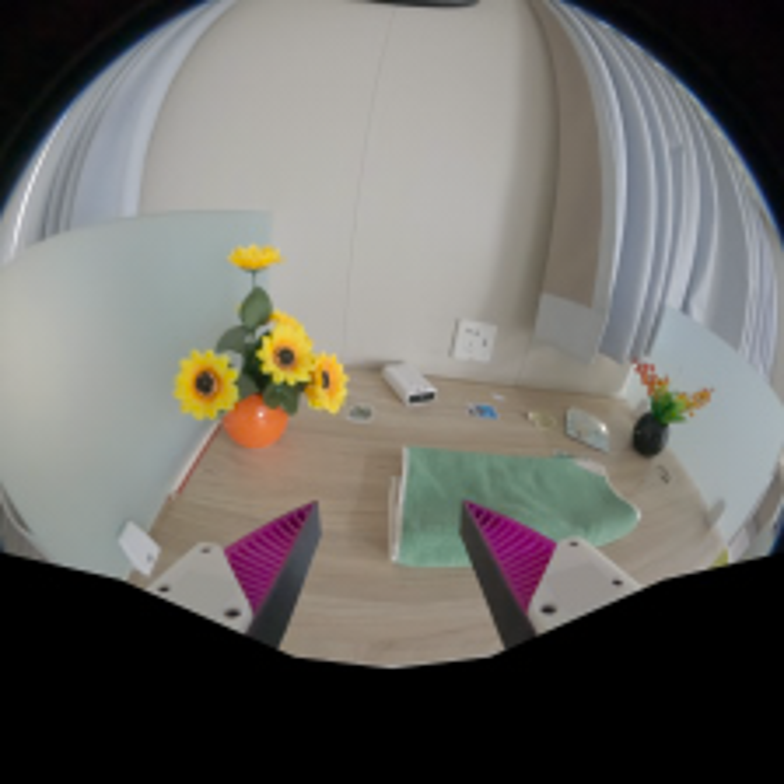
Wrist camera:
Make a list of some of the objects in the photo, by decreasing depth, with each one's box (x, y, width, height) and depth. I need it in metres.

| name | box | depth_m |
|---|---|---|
| white wall socket | [452, 318, 45, 42] | 0.643 |
| white power adapter | [382, 364, 56, 42] | 0.582 |
| orange vase | [224, 396, 63, 52] | 0.367 |
| green cloth | [399, 448, 238, 119] | 0.365 |
| yellow sunflower | [304, 354, 46, 59] | 0.359 |
| yellow sunflower | [256, 326, 59, 59] | 0.314 |
| yellow sunflower | [228, 245, 56, 28] | 0.278 |
| yellow sunflower | [175, 350, 63, 70] | 0.263 |

